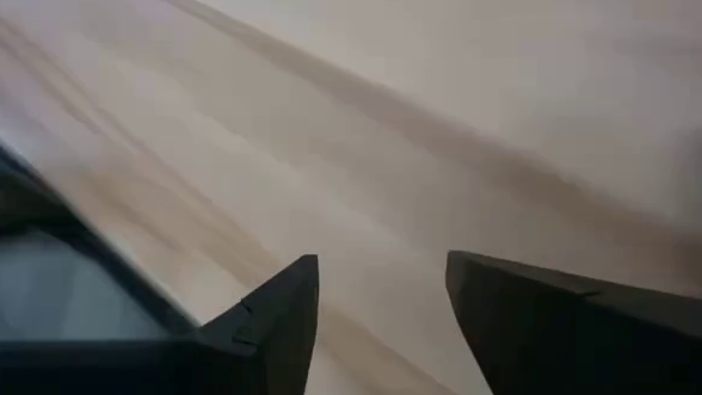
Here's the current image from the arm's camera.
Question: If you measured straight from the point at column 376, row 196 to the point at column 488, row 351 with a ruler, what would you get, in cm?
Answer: 7.3 centimetres

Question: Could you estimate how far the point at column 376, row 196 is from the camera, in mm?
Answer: 144 millimetres

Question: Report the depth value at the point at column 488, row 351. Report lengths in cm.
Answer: 8.2 centimetres

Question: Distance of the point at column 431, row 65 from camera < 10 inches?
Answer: Yes

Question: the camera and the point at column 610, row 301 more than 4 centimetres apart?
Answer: Yes

